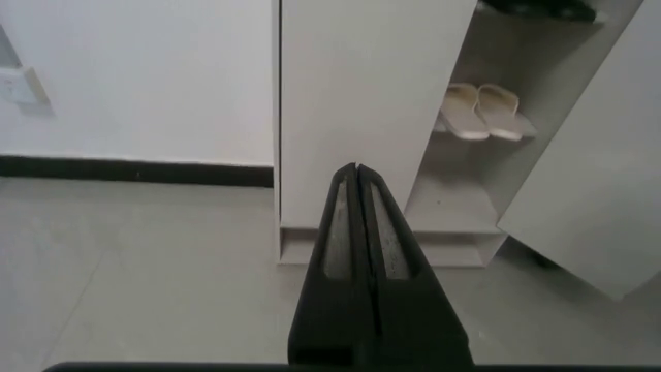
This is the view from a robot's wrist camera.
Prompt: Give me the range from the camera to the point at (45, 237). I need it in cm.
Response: 67.7 centimeters

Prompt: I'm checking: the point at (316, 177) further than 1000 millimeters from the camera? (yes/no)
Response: No

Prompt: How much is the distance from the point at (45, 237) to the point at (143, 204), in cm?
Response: 18.2 centimeters

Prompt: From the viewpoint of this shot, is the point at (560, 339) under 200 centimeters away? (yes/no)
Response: Yes

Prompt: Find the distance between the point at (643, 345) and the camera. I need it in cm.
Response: 63.6 centimeters

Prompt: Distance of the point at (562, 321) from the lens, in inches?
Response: 25.7 inches

